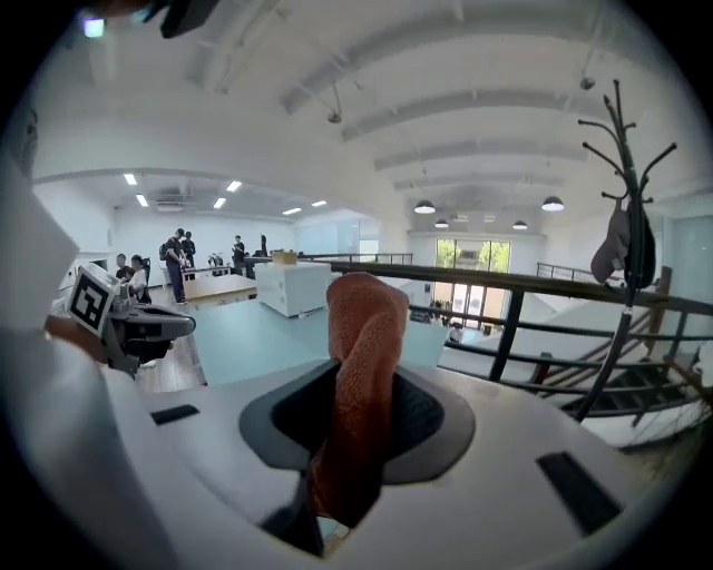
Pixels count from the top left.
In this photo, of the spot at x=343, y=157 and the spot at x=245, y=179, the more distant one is the spot at x=343, y=157.
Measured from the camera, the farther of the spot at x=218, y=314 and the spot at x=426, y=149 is the spot at x=426, y=149.
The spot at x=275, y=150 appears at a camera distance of 2.34 m.
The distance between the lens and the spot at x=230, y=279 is 1.83 m.
